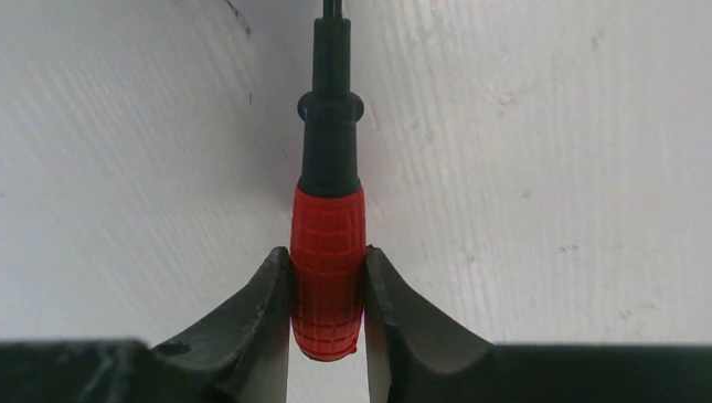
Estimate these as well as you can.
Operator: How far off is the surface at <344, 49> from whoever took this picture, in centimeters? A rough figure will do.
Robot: 11 centimeters
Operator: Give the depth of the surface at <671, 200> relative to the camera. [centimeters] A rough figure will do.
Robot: 17 centimeters
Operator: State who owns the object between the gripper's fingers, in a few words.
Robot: Can't tell from the photo
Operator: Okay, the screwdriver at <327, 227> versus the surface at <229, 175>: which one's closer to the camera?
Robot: the screwdriver at <327, 227>
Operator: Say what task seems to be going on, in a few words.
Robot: Gripping a handheld tool
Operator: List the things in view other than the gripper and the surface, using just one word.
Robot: Tool
